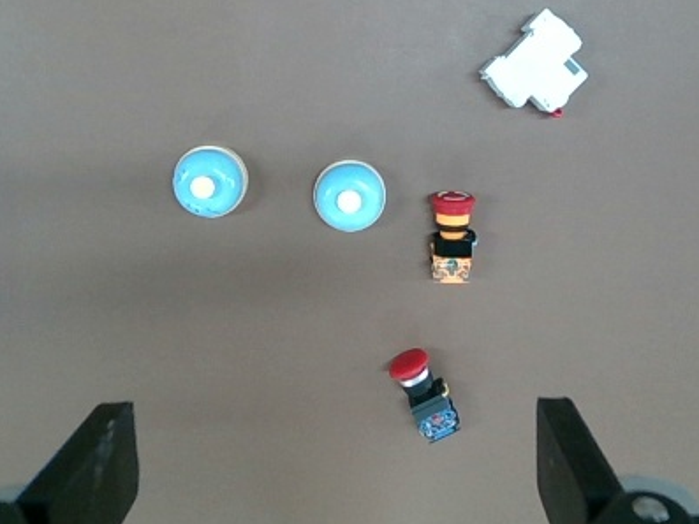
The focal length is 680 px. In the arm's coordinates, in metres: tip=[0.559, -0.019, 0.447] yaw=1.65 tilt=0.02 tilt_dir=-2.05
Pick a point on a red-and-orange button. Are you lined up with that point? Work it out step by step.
Red-and-orange button: at (453, 236)
Going straight down, the gripper lands at: (370, 182)
Offset right in the image ~ 0.071 m
Offset up in the image ~ -0.051 m
Image right, in the arm's axes = (cos(yaw), sin(yaw)) = (cos(1.65), sin(1.65)) = (-0.079, 0.997)
Image up, in the arm's axes = (-sin(yaw), cos(yaw)) = (-0.997, -0.079)
Move = offset right * image right + offset up * image up = 0.071 * (-0.079, 0.997) + (-0.051) * (-0.997, -0.079) = (0.045, 0.075) m
Target = tip + move = (0.559, -0.019) + (0.045, 0.075) = (0.604, 0.056) m
Distance to move = sqrt(0.045**2 + 0.075**2) = 0.087 m
Lined up (within 0.02 m)? 0.087 >= 0.02, so no
